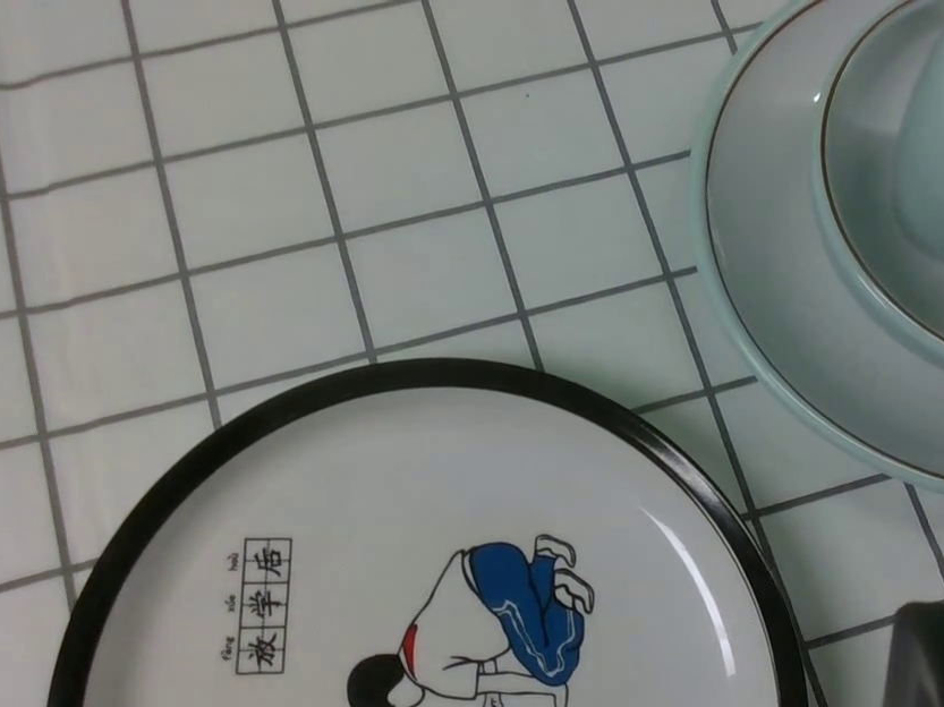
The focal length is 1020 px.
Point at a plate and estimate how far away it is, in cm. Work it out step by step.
Position in the image: (431, 607)
Edge pixels: (85, 588), (776, 588)
Apparent span = 776 - 85 = 691 px
True span ≈ 17.7 cm
Depth = focal length · true span / apparent span = 1020 · 17.7 / 691 = 26.1 cm
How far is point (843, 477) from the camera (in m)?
0.30
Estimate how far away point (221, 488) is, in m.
0.28
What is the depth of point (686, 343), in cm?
31.3
